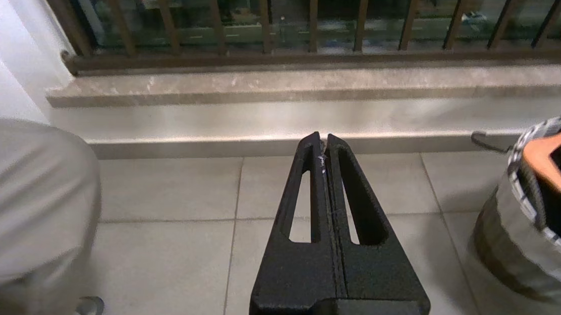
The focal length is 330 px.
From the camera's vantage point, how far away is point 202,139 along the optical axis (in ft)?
3.464

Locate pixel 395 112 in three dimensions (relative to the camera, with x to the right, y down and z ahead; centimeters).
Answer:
(34.2, -13.7, 97.6)

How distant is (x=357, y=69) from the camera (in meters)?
0.938

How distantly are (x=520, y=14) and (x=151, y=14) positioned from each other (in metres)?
0.995

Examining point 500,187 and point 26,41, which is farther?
point 26,41

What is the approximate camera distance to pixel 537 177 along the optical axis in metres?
0.595

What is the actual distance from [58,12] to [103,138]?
14.57 inches

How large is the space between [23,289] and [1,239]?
97 millimetres

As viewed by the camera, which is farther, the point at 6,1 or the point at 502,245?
the point at 6,1

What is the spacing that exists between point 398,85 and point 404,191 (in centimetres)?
31.4

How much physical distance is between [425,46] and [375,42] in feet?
0.453

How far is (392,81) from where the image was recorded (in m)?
0.902

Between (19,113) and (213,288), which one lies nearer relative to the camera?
(213,288)

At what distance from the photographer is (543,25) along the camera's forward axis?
33.81 inches

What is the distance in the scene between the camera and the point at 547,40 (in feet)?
3.032

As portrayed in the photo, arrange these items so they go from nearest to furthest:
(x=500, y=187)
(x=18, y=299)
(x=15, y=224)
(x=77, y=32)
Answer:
(x=15, y=224), (x=18, y=299), (x=500, y=187), (x=77, y=32)

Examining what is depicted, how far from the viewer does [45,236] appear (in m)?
0.378

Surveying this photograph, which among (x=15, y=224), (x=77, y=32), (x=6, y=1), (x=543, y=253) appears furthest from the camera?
(x=77, y=32)

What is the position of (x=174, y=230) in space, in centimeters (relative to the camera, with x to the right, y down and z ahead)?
(-29.5, 20.3, 93.8)

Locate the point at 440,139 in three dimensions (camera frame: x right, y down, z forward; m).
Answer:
(0.507, -0.057, 1.033)

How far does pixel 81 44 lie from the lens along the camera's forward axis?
3.074 ft

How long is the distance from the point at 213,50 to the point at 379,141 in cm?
57.0

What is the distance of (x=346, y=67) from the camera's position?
0.940 metres
